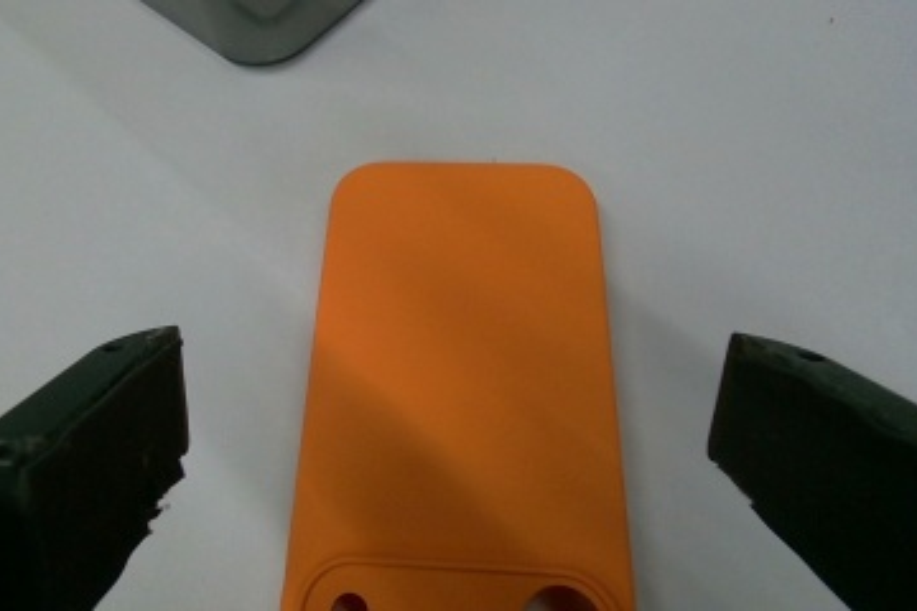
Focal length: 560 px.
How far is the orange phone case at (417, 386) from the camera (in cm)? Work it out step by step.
Actual size ≈ 7.5 cm
Edge pixels: (309, 386), (612, 386)
Apparent size = 612 - 309 = 303 px
Distance from the camera = focal length * actual size / apparent size = 560 * 7.5 / 303 = 13.9 cm
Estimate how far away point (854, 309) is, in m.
0.14
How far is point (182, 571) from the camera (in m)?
0.13
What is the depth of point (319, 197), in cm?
17.0
